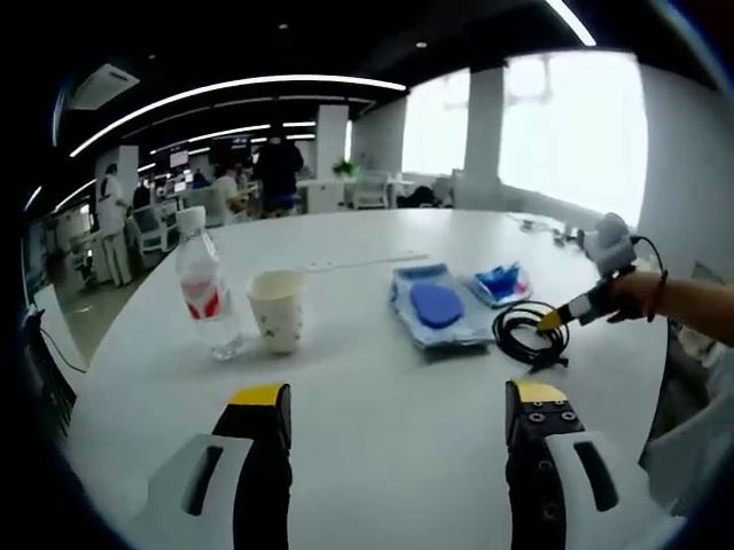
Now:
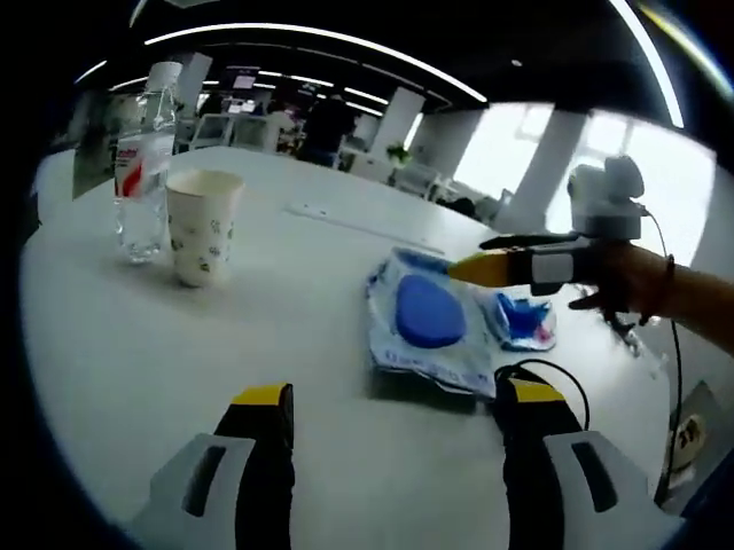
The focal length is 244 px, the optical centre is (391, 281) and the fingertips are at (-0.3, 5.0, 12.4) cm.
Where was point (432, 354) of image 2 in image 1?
[450, 328]
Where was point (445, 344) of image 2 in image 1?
[455, 320]
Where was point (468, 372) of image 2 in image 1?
[474, 331]
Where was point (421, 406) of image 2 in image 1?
[455, 358]
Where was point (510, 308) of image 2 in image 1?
[488, 281]
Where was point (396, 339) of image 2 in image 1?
[426, 329]
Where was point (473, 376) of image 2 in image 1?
[477, 331]
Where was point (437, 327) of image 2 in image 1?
[446, 312]
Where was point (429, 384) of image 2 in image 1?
[455, 345]
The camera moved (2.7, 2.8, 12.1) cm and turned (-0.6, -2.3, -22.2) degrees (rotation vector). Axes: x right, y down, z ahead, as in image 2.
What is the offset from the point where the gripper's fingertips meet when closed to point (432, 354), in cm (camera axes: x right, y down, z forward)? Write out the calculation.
Same point in image 1: (450, 328)
Lens distortion: small
With the camera's turn undone = (450, 328) rotated by (0.6, 2.3, 22.2) degrees = (438, 347)
Shift in y = 347 − 354 = -7 px, too small to triangulate
Depth by eye ≈ 19.0 cm
Right of the camera ≈ 3.3 cm
Down from the camera ≈ 5.9 cm
Offset = (right, down, depth) − fingertips = (3.3, 5.9, 19.0) − (-0.3, 5.0, 12.4) = (3.6, 0.9, 6.6) cm
Would the fingertips close on that exact spot? no
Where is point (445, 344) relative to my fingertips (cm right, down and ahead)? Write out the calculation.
Same point in image 1: (455, 320)
Lens distortion: small
With the camera's turn undone = (455, 320) rotated by (0.6, 2.3, 22.2) degrees = (446, 341)
Shift in y = 341 − 344 = -3 px, too small to triangulate
Depth by eye ≈ 20.4 cm
Right of the camera ≈ 4.7 cm
Down from the camera ≈ 5.5 cm
Offset = (right, down, depth) − fingertips = (4.7, 5.5, 20.4) − (-0.3, 5.0, 12.4) = (5.0, 0.5, 8.0) cm
Would the fingertips close on that exact spot? no
